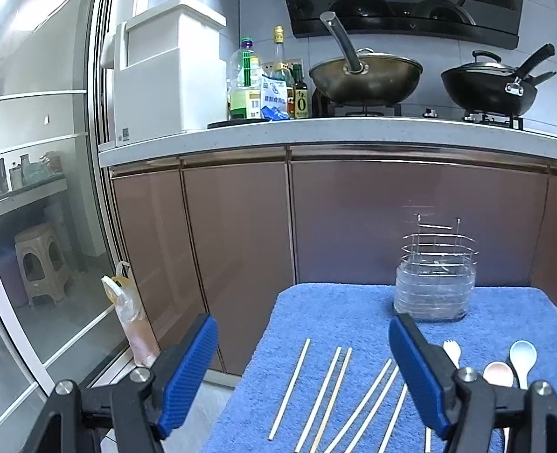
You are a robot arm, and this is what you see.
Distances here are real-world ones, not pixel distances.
Give me the direct distance from the spot at pixel [311, 285] to the spot at pixel [148, 57]. About 0.688 m.
How far does the spot at pixel [148, 136] lie from the point of view of this shot? Maybe 0.631 m.
Which one is more in the foreground, the spot at pixel [528, 171] or the spot at pixel [204, 270]? The spot at pixel [528, 171] sits closer.
depth from camera for the spot at pixel [340, 270] The spot at pixel [340, 270] sits about 0.595 m away.
